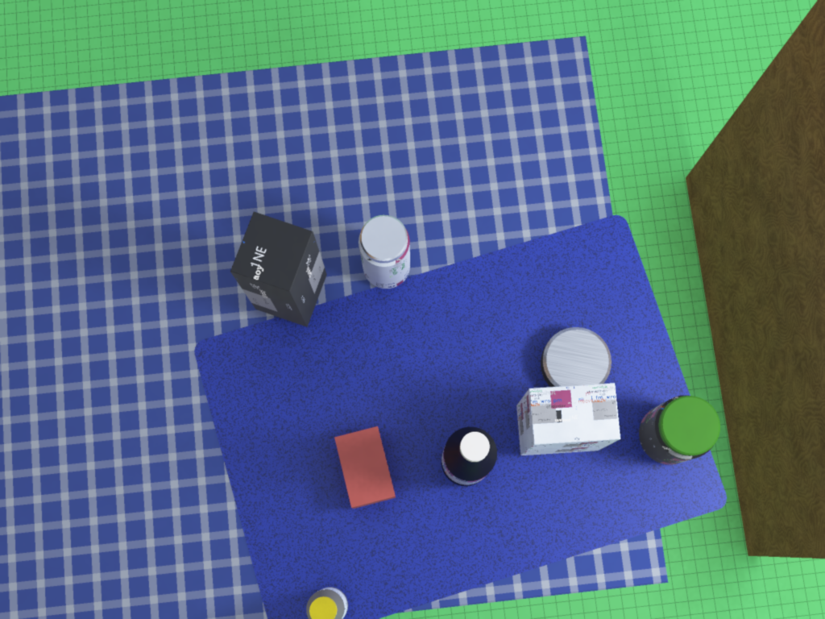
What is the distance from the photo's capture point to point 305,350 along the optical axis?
143.7cm

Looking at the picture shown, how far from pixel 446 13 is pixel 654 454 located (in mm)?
1260

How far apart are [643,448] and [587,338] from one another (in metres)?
0.153

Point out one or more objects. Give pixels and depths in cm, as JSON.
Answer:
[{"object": "bottle", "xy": [327, 604], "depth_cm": 126.6}, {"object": "jar", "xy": [679, 429], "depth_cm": 129.5}]

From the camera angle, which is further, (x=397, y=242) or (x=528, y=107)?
(x=528, y=107)

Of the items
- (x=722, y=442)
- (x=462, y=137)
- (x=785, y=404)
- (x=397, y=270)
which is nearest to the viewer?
(x=397, y=270)

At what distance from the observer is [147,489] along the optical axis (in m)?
1.403

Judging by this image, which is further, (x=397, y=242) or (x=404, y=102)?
(x=404, y=102)

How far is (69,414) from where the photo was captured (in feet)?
4.664

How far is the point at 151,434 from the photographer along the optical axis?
1416 mm

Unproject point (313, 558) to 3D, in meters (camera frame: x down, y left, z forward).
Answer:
(0.305, 0.121, 1.385)

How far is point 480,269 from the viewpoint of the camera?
1.458 meters

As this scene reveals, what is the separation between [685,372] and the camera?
217.9cm

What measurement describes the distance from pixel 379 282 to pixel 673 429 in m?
0.400

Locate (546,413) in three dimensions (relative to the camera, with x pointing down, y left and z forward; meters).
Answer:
(0.116, -0.149, 1.259)

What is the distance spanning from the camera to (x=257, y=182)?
58.39 inches

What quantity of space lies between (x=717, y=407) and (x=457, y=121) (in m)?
0.953

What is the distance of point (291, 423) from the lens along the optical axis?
55.84 inches
